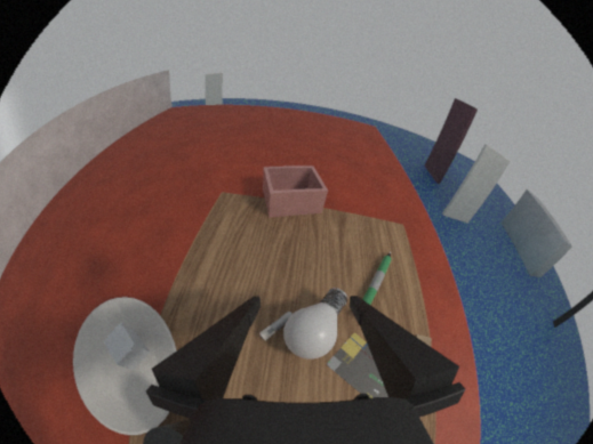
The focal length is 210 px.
Operator: how much do i slide the jaws over and up or down so they're lined up on the plate at (117,374)
Robot: 22.0 cm left and 10.2 cm down, then it's aligned.
Operator: Please report the up or down distance, in the wrist camera image, between the gripper's pointing line and the card at (358,368).
Robot: Move 10.0 cm down.
Operator: Relative distance to fingertips: is the battery at (275,327) or the cylinder at (173,436) closer?
Robot: The battery.
Operator: Left/right offset of the marker at (377,279) with respect to the end effector?
Robot: My estimate is 10.2 cm right.
Operator: How far away along the pointing direction is the card at (358,368) from the gripper fingertips?
Robot: About 2.9 cm along the axis.
